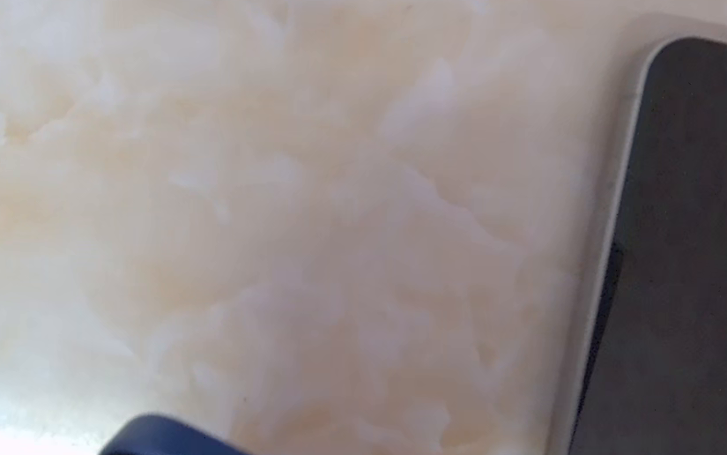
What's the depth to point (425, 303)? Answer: The distance from the camera to point (425, 303) is 15.2 centimeters.
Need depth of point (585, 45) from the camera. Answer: Measured from the camera, point (585, 45) is 15.4 centimeters away.
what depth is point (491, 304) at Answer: Point (491, 304) sits 15.4 centimeters from the camera.
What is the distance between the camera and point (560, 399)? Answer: Point (560, 399) is at a depth of 15.6 centimeters.
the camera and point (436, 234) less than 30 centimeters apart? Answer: Yes
